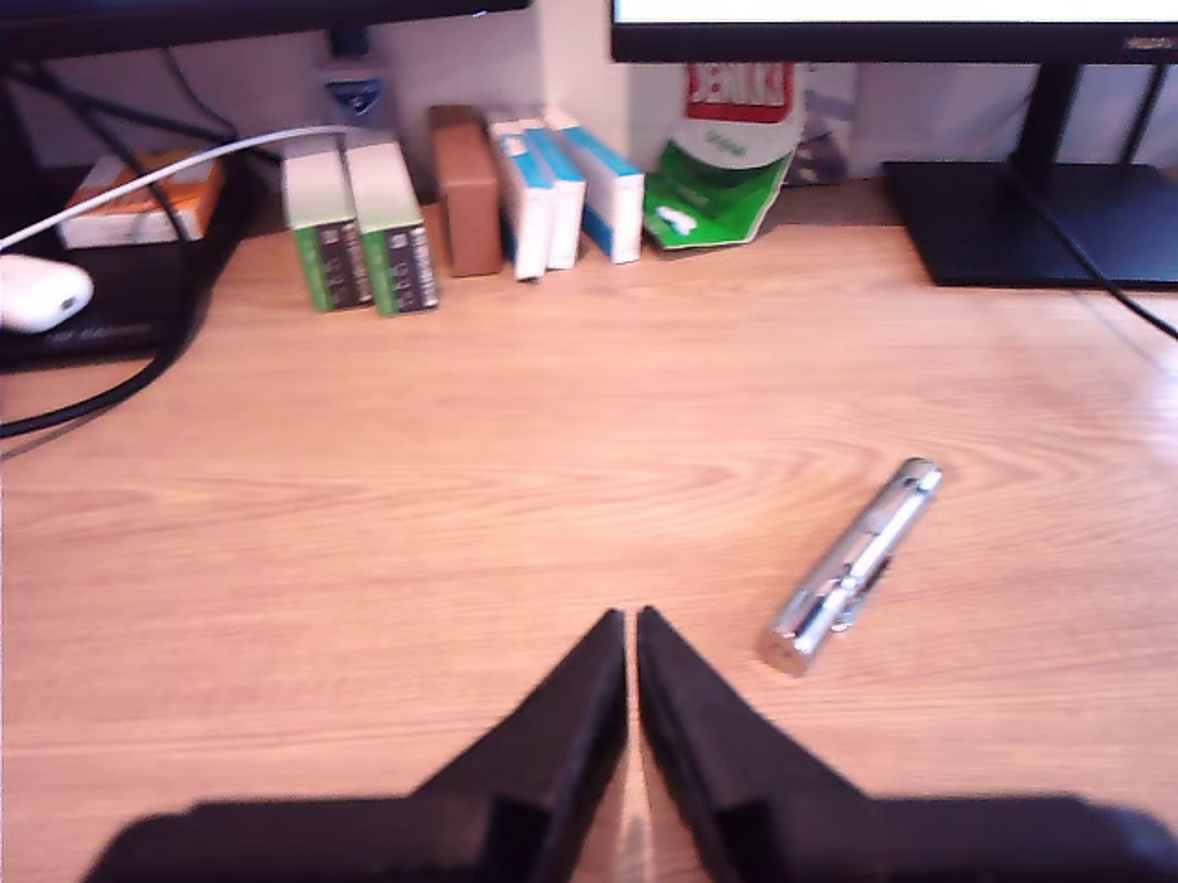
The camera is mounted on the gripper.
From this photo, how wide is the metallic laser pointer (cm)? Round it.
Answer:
2 cm
